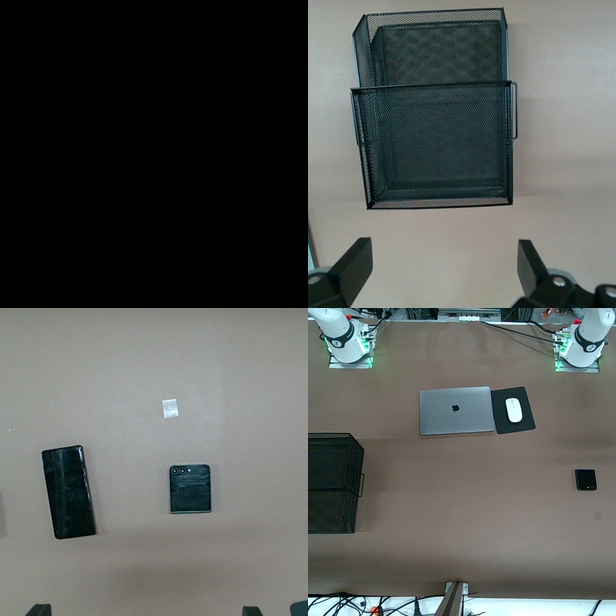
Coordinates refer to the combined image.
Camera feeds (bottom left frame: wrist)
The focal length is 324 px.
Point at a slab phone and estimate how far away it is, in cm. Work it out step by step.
Position in the image: (68, 492)
Opposite edges: (61, 448), (76, 537)
Size in the image = √((76 − 61)² + (537 − 448)²) = 90 px
Actual size ≈ 15.6 cm
Depth = focal length × actual size ÷ size in the image = 324 × 15.6 ÷ 90 = 56.2 cm
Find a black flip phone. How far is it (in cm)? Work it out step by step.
Position in the image: (190, 488)
Opposite edges: (190, 465), (190, 513)
Size in the image = 513 − 465 = 48 px
Actual size ≈ 8.4 cm
Depth = focal length × actual size ÷ size in the image = 324 × 8.4 ÷ 48 = 56.7 cm
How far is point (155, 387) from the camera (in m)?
0.549
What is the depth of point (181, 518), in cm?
56.9
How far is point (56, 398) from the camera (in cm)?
55.0
